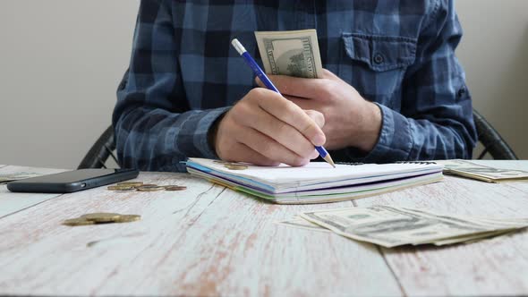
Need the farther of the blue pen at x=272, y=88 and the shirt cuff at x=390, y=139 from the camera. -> the shirt cuff
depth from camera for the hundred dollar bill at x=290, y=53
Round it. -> 79 cm
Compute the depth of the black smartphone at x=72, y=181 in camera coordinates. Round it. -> 72 cm
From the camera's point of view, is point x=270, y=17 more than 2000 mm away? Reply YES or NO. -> NO
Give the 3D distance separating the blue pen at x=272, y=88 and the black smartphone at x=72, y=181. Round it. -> 21 cm
